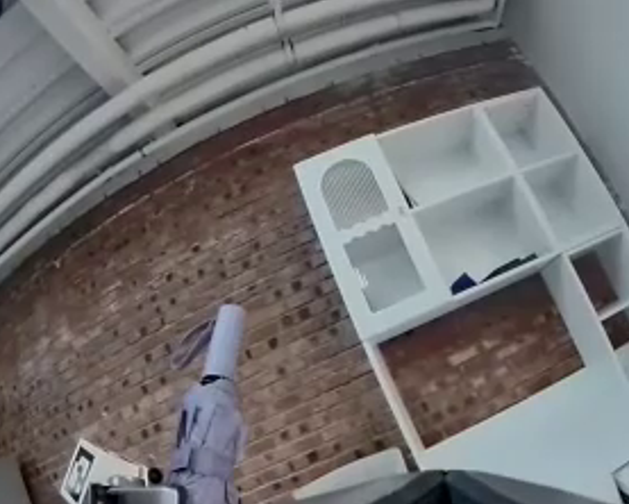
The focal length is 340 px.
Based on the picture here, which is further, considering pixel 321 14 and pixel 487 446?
pixel 321 14

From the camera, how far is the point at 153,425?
1427mm

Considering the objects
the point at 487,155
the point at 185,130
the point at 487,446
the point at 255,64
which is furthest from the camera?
the point at 185,130

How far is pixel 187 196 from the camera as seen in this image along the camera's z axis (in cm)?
172.5

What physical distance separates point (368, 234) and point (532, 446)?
812 mm

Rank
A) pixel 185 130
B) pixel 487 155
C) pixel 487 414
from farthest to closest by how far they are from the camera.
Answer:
pixel 185 130, pixel 487 155, pixel 487 414

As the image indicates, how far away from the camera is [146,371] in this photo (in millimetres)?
1509

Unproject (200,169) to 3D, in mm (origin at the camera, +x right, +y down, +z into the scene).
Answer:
(-555, -397, 1756)

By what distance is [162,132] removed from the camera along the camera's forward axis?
5.621ft

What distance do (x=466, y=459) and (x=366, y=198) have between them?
36.00 inches

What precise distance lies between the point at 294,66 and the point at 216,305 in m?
1.092

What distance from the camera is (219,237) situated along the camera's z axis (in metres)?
1.595

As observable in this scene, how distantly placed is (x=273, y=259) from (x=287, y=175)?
387 millimetres

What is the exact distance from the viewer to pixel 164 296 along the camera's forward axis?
158.8 cm

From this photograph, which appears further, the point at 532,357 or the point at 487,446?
the point at 532,357

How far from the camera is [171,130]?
5.585 feet

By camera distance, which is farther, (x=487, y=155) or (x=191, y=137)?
(x=191, y=137)

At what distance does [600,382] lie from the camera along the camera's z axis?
0.826 m

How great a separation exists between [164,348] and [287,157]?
979 millimetres

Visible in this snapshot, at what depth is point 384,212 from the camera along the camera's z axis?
1.068 m

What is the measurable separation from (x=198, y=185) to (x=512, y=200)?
1398 mm

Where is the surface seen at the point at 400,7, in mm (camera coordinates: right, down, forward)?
(297, -1108, 1391)

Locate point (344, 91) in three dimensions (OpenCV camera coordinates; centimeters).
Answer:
(10.7, -79.1, 168.5)
